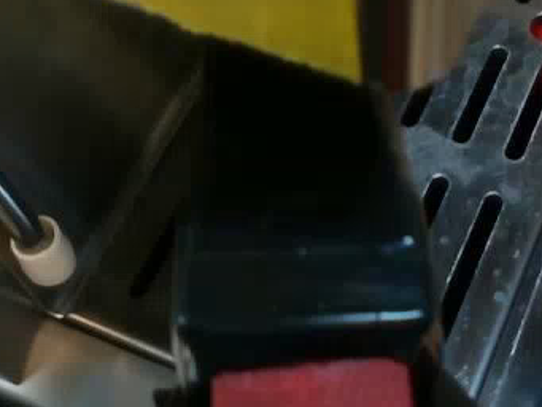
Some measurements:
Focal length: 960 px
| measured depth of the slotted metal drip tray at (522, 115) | 27.6cm |
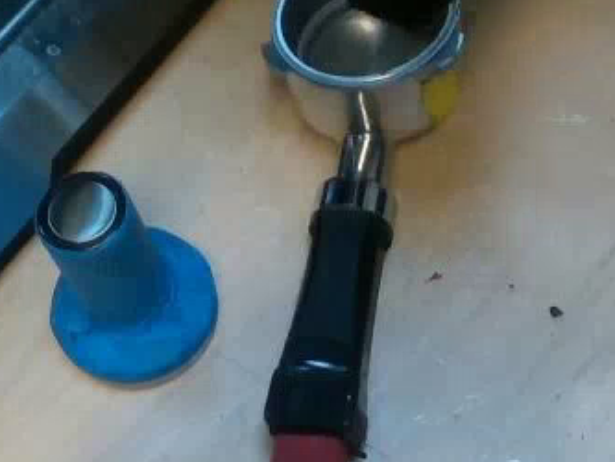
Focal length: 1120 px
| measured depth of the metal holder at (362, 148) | 35.1cm |
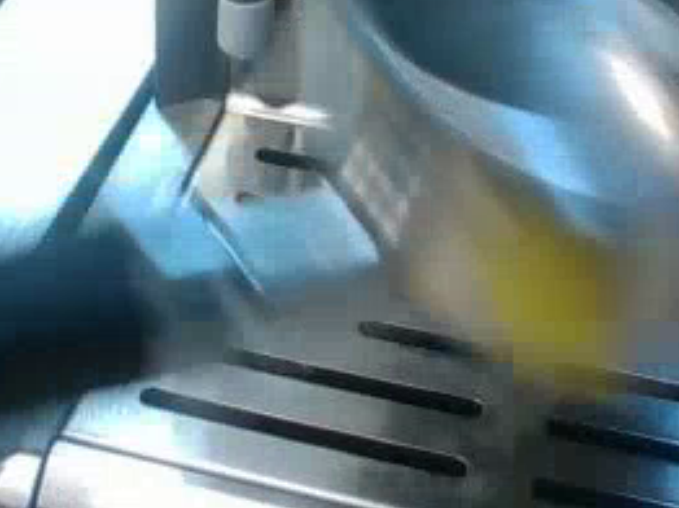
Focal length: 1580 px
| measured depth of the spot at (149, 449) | 30.6cm |
